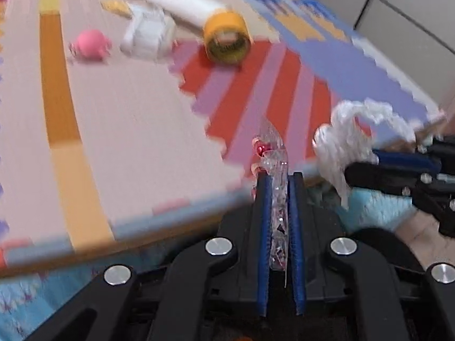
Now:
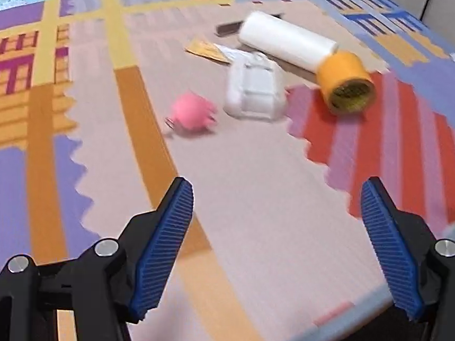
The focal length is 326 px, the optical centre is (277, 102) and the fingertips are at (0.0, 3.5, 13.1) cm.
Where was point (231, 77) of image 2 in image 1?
[130, 25]
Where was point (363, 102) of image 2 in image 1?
[240, 55]
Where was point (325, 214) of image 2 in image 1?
[184, 132]
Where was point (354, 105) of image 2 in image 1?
[232, 57]
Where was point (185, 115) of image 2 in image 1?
[84, 44]
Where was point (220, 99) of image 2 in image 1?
[117, 40]
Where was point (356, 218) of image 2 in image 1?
[211, 139]
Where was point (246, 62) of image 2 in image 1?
[145, 13]
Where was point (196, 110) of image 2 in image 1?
[93, 42]
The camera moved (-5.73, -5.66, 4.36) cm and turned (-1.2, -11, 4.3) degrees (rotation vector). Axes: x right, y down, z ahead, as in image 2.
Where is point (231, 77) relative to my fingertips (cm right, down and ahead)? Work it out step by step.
Match in image 1: (130, 25)
Lens distortion: too large to triangulate
Depth by eye ≈ 28.8 cm
Right of the camera ≈ -4.2 cm
Down from the camera ≈ -2.3 cm
Offset = (right, down, depth) - fingertips = (-4.2, -2.3, 28.8) - (0.0, 3.5, 13.1) = (-4.2, -5.8, 15.7) cm
Is that point where the fingertips would close? no
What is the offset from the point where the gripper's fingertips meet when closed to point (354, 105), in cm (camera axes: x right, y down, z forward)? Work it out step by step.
Match in image 1: (232, 57)
Lens distortion: small
With the camera's turn undone = (232, 57) rotated by (1.2, 11, -4.3) degrees = (291, 52)
Disparity in x = 291 - 354 = -63 px
Pixels from centre = 291 - 277 = 14 px
Depth = (focal length × move right - pixels from centre × move ahead) / disparity = (326 × (-5.73) - 14 × 4.36) / (-63) = (-1867.98 - 61.04) / (-63) = -1929.02 / (-63) = 30.6 cm
Right of the camera ≈ 7.4 cm
Down from the camera ≈ 0.3 cm
Offset = (right, down, depth) - fingertips = (7.4, 0.3, 30.6) - (0.0, 3.5, 13.1) = (7.4, -3.2, 17.5) cm
Is that point where the fingertips would close? no
